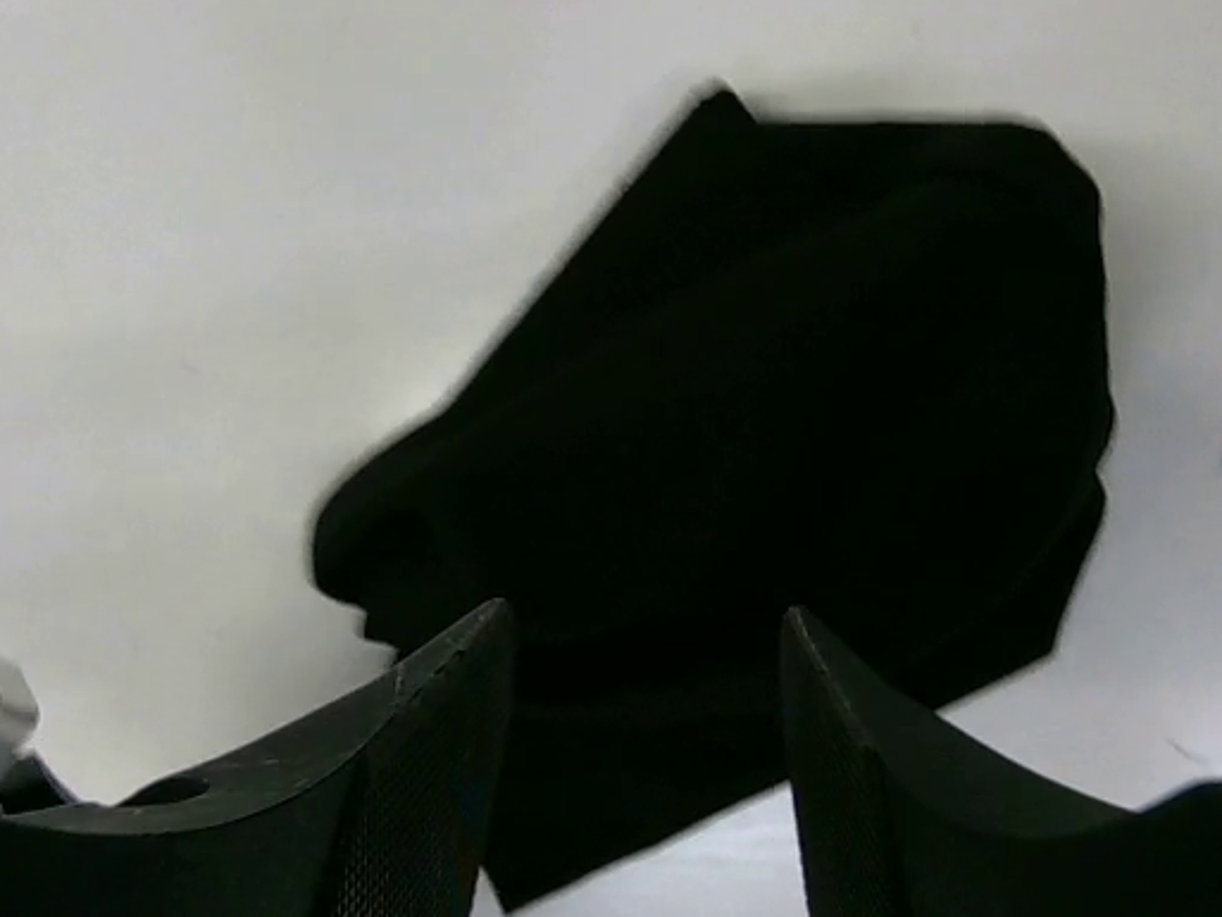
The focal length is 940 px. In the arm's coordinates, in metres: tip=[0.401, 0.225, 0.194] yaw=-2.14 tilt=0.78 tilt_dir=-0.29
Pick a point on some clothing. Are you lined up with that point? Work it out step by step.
Clothing: at (780, 418)
Spot straight below the gripper: (793, 509)
Gap right in the picture ~ -0.004 m
Gap up in the picture ~ 0.028 m
Picture right, in the arm's axes = (cos(yaw), sin(yaw)) = (cos(-2.14), sin(-2.14)) = (-0.539, -0.842)
Picture up, in the arm's axes = (-sin(yaw), cos(yaw)) = (0.842, -0.539)
Move = gap right * picture right + gap up * picture up = -0.004 * (-0.539, -0.842) + 0.028 * (0.842, -0.539) = (0.026, -0.012) m
New position = tip + move = (0.401, 0.225) + (0.026, -0.012) = (0.427, 0.213) m
Length of the move = sqrt(0.026**2 + (-0.012)**2) = 0.029 m
Lined up (within 0.02 m)? 0.029 >= 0.02, so no
